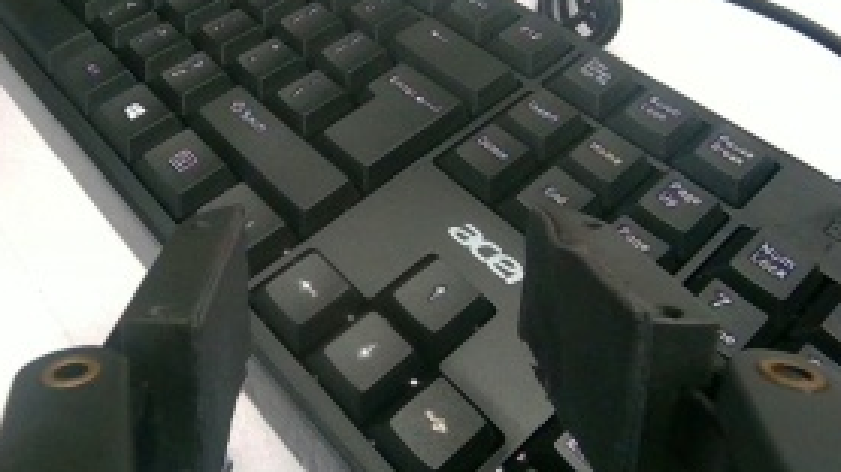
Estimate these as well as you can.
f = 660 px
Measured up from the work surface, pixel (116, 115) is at 0.019 metres.
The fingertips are 0.044 metres off the work surface.
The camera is 0.136 metres above the work surface.
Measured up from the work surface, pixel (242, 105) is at 0.021 metres.
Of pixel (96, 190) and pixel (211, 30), pixel (96, 190) is lower.
